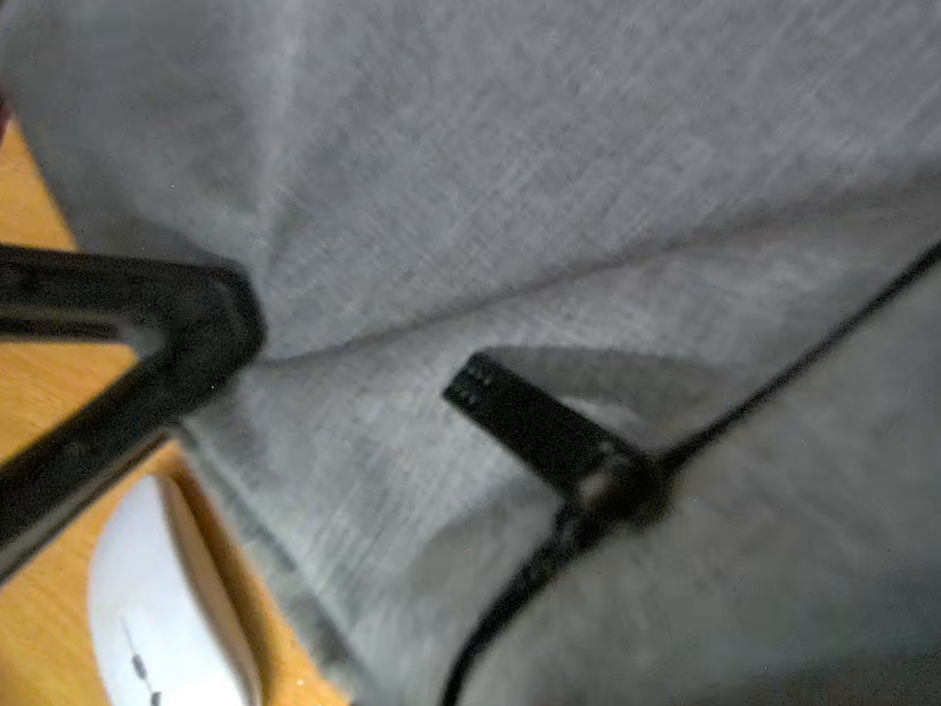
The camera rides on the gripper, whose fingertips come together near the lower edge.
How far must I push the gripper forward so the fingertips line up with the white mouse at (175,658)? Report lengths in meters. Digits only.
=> 0.068
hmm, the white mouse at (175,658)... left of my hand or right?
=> left
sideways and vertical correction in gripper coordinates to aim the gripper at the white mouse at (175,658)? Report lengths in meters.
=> left 0.107 and down 0.090
